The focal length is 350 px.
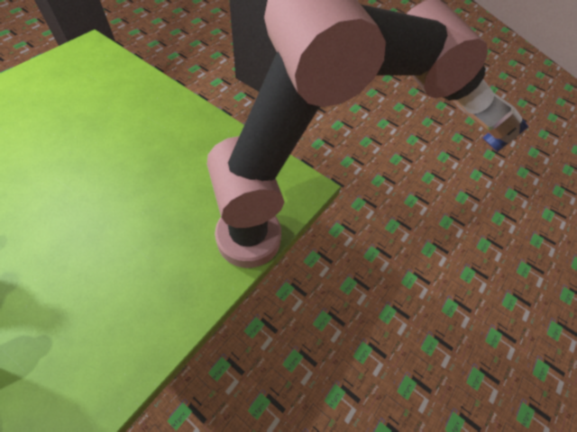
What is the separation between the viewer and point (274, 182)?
1.430 feet

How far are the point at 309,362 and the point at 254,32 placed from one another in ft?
5.048

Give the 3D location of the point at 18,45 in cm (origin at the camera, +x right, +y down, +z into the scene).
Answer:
(-164.3, -104.0, 210.8)

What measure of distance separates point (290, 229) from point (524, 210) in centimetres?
155.5

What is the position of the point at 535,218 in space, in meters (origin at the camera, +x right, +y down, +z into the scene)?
(1.179, 0.011, 1.656)

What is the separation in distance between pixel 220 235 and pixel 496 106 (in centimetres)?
45.8

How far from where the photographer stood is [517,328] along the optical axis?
136.5 cm

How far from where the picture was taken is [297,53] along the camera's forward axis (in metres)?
0.279

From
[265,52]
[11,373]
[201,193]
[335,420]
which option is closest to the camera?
[11,373]

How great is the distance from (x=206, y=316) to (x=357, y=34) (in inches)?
16.95

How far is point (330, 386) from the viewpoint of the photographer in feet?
3.986

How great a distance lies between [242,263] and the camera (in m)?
0.555

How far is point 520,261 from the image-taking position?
1.526m

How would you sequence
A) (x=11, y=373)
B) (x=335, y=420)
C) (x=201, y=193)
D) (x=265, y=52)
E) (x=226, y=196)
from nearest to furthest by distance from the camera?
(x=226, y=196) → (x=11, y=373) → (x=201, y=193) → (x=335, y=420) → (x=265, y=52)

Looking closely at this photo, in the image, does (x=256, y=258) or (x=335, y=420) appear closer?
(x=256, y=258)

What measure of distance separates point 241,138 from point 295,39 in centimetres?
14.1

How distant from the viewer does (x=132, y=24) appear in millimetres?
2295

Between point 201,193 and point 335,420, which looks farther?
point 335,420

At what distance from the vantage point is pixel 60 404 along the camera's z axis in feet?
1.497

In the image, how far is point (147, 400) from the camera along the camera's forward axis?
0.468 meters

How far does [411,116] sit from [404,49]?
177.3 centimetres

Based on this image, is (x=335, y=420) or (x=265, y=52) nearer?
(x=335, y=420)

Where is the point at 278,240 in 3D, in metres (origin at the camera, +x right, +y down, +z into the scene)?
(-0.017, 0.041, 0.567)
